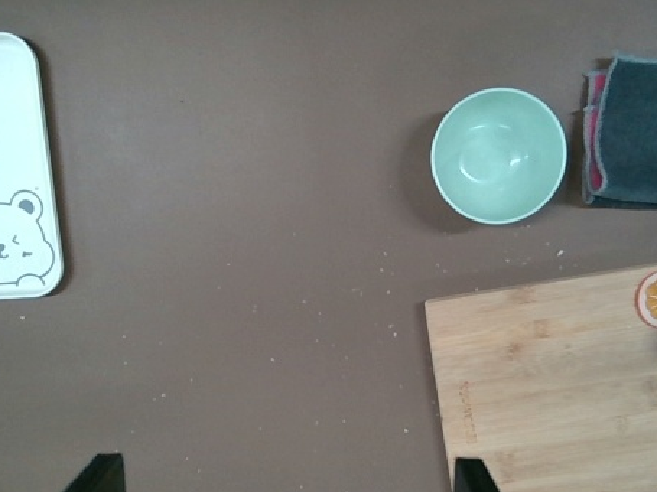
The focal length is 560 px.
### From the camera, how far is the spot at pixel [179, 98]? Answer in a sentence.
The camera is separated from the spot at pixel [179, 98] by 22.3 inches.

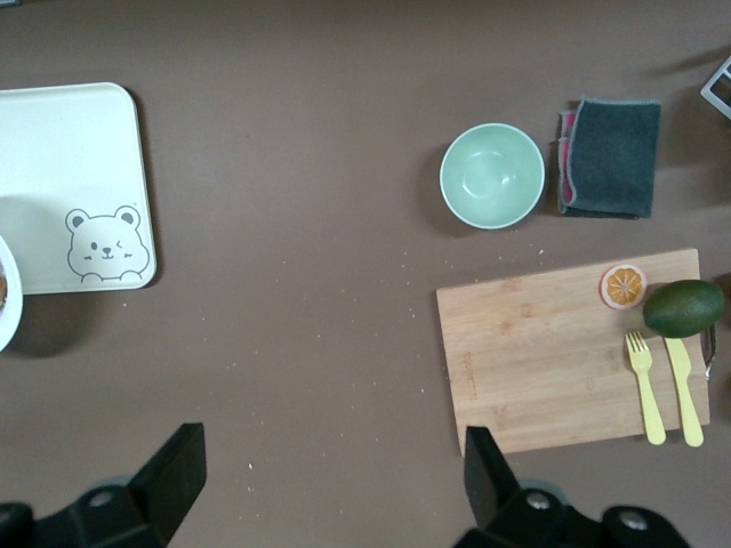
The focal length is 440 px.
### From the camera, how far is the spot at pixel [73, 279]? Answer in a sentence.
The camera is separated from the spot at pixel [73, 279] by 23.9 inches.

